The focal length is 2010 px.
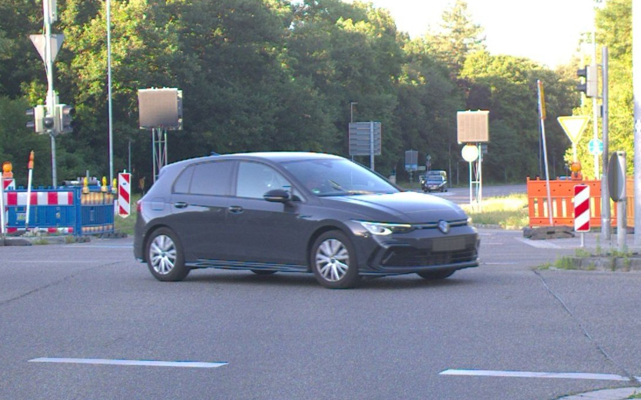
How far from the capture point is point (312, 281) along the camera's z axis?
2109 centimetres

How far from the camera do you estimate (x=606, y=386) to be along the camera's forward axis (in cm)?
1265

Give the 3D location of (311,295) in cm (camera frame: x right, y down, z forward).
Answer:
(-9, 95, 1999)

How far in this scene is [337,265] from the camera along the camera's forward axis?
21.1 meters

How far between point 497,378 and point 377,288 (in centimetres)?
799

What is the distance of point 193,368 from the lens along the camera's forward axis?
45.8 ft

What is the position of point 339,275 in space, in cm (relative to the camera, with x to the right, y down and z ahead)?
(20, 79, 2102)

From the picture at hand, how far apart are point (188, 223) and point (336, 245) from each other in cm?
212

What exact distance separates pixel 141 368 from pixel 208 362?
22.5 inches

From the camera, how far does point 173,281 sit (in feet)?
75.1

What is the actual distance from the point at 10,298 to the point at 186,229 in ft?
8.70

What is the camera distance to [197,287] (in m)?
21.8

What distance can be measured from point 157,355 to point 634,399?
4124mm

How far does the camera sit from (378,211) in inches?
838

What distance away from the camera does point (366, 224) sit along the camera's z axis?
21.1m

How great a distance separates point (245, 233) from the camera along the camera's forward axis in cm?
2186

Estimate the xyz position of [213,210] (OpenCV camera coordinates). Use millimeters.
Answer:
(-1198, 114, 22415)

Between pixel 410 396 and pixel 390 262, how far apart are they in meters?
8.71
